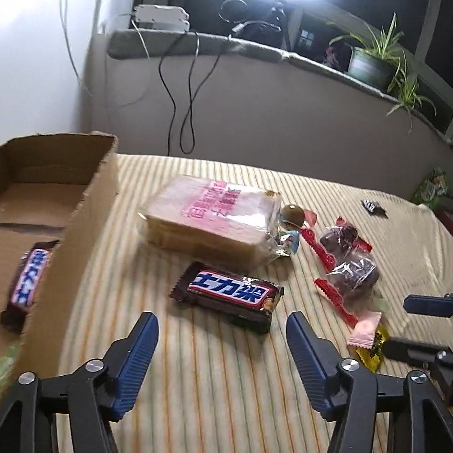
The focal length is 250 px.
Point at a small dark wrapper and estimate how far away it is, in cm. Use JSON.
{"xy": [248, 299], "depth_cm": 16.5}
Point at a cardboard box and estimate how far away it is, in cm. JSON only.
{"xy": [35, 190], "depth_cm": 22.3}
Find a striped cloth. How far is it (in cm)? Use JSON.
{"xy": [221, 427], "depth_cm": 12.3}
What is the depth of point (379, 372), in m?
0.163
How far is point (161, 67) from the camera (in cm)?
45.7
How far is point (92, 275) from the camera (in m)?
0.179
